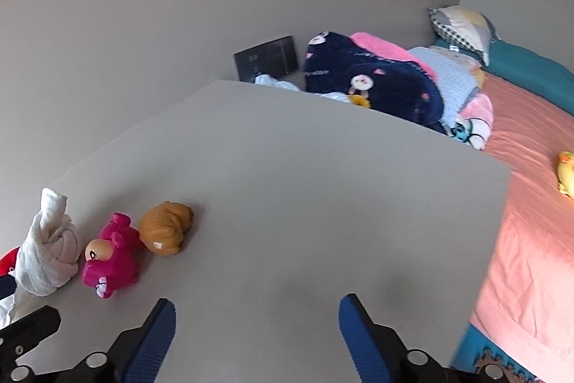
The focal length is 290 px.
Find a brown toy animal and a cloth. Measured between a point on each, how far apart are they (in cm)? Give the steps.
Brown toy animal: at (164, 224), depth ≈ 19.9 cm
Cloth: at (398, 88), depth ≈ 41.3 cm
Offset in the image plane ≈ 39.5 cm
Depth offset = 41.3 - 19.9 = 21.4 cm
Total distance = sqrt(offset in the image plane^2 + depth offset^2) = sqrt(39.5^2 + 21.4^2) = 44.9 cm
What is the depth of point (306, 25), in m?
0.550
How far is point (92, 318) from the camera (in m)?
0.187
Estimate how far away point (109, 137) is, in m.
0.399
